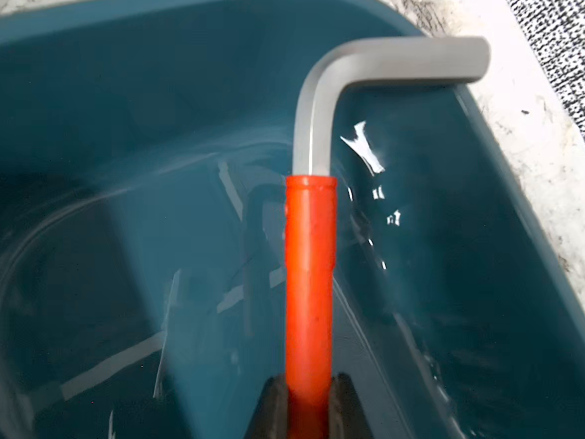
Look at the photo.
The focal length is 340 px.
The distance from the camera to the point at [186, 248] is 126 millimetres.
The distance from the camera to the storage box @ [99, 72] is 81 millimetres.
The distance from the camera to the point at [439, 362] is 141 millimetres.
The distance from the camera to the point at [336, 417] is 77 millimetres.
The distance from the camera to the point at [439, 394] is 141 millimetres.
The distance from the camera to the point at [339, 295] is 137 millimetres.
